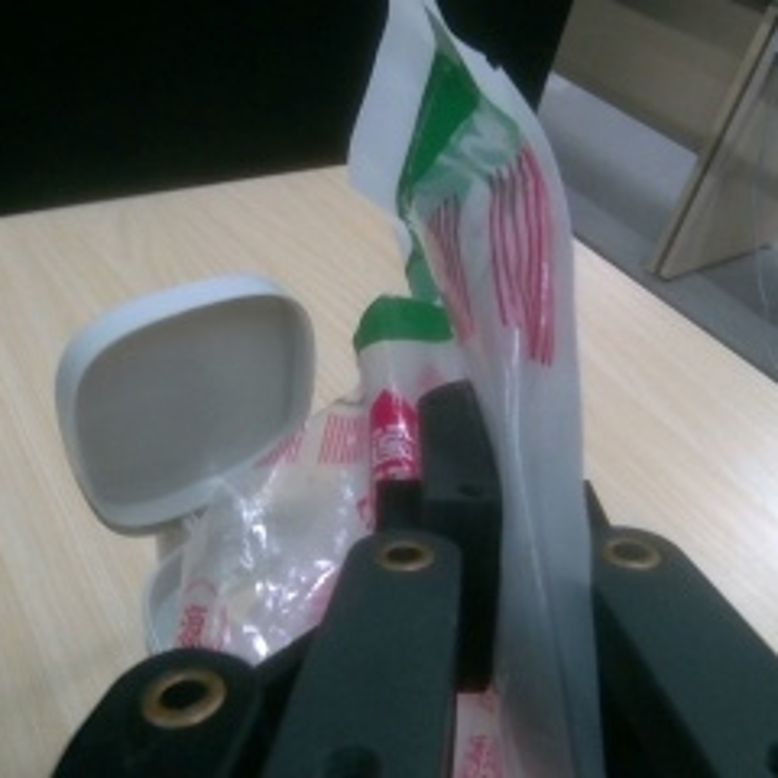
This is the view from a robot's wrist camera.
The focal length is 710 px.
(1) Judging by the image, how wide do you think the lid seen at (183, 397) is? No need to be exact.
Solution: Width-wise, the lid seen at (183, 397) comes in at 7 centimeters.
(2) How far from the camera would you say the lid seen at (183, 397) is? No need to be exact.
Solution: In this image, the depth of the lid seen at (183, 397) is roughly 20 centimeters.
